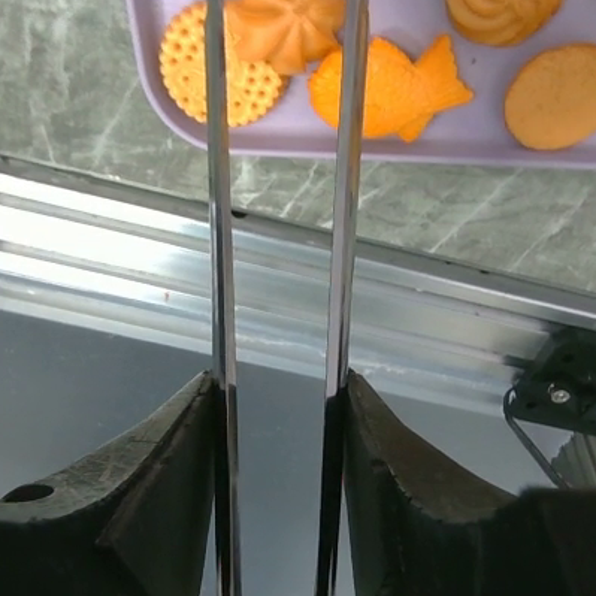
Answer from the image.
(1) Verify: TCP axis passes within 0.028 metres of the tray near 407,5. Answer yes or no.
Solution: No.
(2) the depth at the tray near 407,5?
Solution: 0.213 metres.
